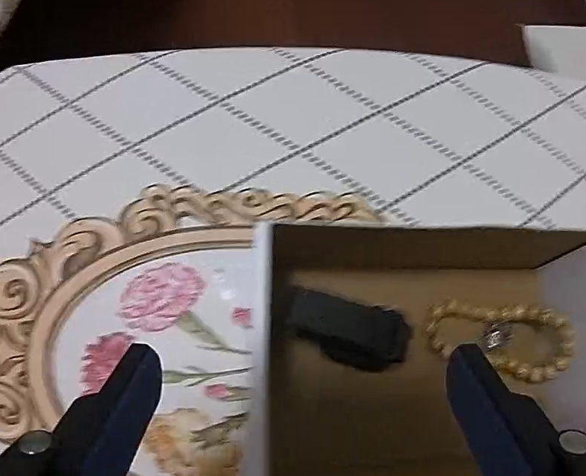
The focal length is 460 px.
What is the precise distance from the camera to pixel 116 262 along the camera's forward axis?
0.250 m

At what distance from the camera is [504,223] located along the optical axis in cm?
27.3

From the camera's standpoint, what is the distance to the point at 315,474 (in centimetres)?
21.2

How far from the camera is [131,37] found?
82.9 cm

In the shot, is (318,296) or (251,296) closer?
(318,296)

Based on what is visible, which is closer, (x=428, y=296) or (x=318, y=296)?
(x=318, y=296)

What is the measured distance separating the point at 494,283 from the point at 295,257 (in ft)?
0.408

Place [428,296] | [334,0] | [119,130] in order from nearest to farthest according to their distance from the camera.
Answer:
[428,296], [119,130], [334,0]

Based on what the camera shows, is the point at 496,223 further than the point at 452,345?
Yes

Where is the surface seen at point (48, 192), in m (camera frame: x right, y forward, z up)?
(-0.155, 0.260, 0.028)

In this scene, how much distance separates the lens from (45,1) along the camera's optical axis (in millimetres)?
846

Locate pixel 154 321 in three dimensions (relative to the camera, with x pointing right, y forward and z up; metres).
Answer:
(-0.076, 0.243, -0.047)

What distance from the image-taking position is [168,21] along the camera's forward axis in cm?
84.5

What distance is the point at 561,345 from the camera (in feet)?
0.750

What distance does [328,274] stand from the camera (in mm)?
253

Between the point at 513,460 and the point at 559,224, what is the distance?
25.1cm

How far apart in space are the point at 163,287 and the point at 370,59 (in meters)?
0.206

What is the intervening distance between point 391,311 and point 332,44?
77.3 centimetres

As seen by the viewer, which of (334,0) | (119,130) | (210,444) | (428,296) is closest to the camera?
(210,444)

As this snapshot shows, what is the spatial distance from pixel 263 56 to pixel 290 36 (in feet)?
2.034

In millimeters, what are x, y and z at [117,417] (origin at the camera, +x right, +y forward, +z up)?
(-37, 87, -38)

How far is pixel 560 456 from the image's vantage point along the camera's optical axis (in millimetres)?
68

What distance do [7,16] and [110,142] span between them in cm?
24.4
